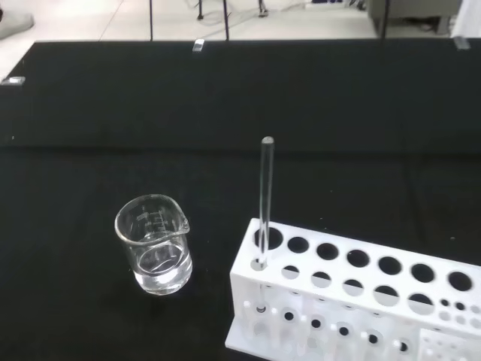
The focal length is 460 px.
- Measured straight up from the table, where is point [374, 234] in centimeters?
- Around 0.0 cm.
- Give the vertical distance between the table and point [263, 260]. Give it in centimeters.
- Around 9.8 cm.
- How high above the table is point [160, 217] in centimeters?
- Around 6.3 cm.
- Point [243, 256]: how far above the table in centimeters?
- Around 8.8 cm.
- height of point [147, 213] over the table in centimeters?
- Around 7.3 cm.
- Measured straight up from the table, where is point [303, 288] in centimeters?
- Around 8.9 cm.
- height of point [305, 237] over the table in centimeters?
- Around 8.8 cm.
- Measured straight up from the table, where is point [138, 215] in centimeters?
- Around 7.6 cm.
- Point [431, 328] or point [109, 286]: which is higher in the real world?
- Point [431, 328].
